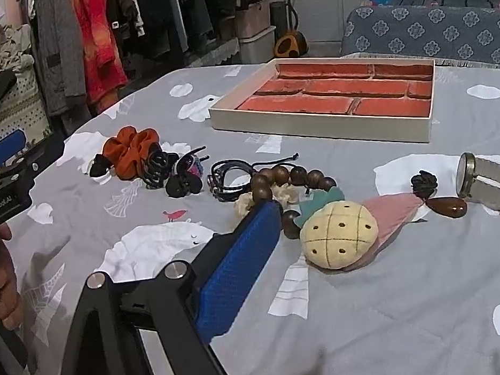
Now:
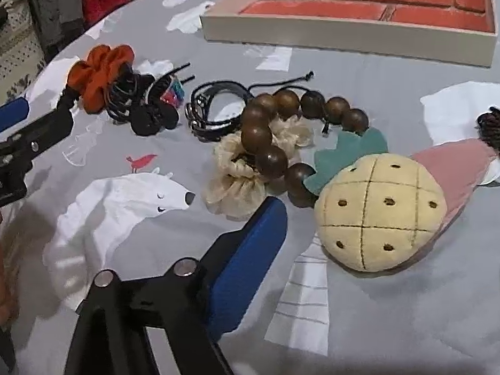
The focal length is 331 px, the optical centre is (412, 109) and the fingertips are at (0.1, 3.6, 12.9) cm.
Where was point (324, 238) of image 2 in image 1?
[305, 250]
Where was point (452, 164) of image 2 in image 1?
[388, 207]
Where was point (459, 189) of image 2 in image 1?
[391, 222]
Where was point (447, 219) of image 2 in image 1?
[382, 239]
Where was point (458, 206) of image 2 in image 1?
[390, 232]
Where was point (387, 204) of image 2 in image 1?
[340, 226]
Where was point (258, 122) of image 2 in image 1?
[263, 186]
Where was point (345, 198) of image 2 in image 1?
[317, 225]
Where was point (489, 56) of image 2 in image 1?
[427, 134]
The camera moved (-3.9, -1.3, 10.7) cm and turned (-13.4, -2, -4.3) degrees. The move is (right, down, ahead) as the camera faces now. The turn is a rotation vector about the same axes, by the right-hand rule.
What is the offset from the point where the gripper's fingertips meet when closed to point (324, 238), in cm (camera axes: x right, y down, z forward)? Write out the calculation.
In image 1: (305, 250)
Lens distortion: too large to triangulate
Depth by eye: about 13.9 cm
Right of the camera: about -4.0 cm
Down from the camera: about 5.9 cm
From the fingertips = (right, down, depth) - fingertips = (-4.0, 5.9, 13.9) - (0.1, 3.6, 12.9) = (-4.1, 2.3, 1.0) cm
Between the fingers? no
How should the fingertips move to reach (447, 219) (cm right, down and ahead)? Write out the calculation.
In image 1: (382, 239)
Lens distortion: too large to triangulate
Depth by eye: about 16.2 cm
Right of the camera: about 1.8 cm
Down from the camera: about 5.6 cm
From the fingertips = (right, down, depth) - fingertips = (1.8, 5.6, 16.2) - (0.1, 3.6, 12.9) = (1.7, 2.0, 3.3) cm
Between the fingers? no
